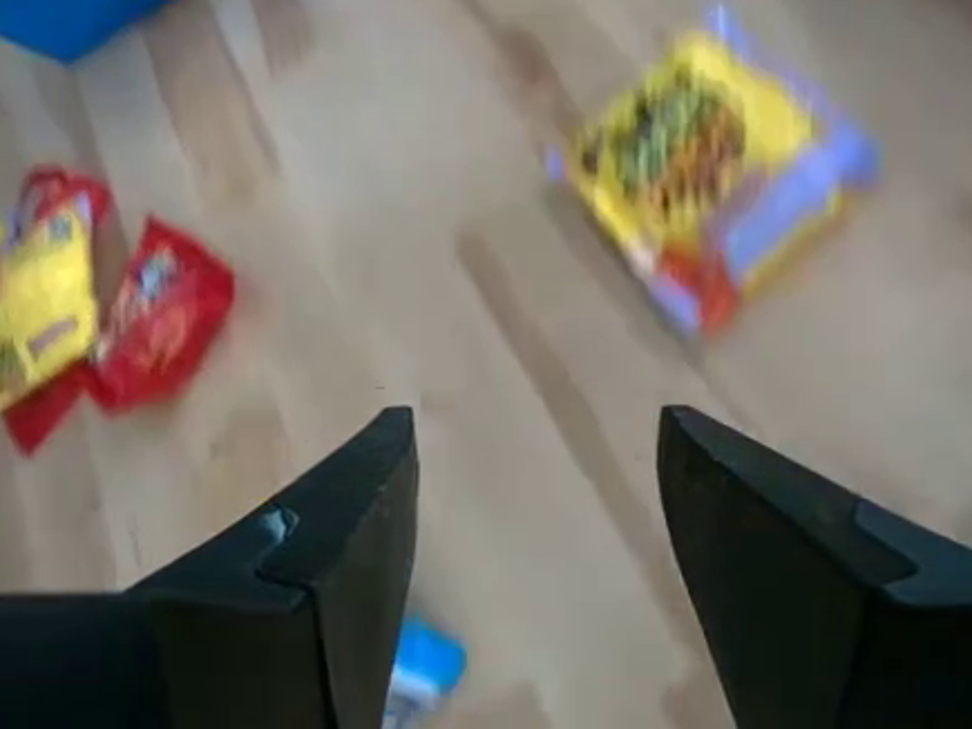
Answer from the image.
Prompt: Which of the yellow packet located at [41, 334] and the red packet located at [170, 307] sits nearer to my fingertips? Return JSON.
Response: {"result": "red packet"}

